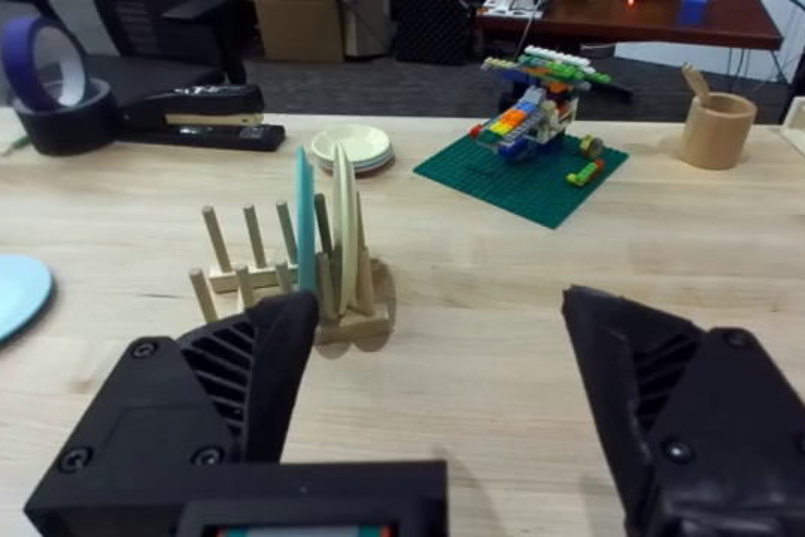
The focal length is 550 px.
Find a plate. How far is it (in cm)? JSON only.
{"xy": [365, 142], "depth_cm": 56.5}
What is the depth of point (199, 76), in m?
1.654
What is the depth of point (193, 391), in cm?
12.6
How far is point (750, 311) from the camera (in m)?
0.398
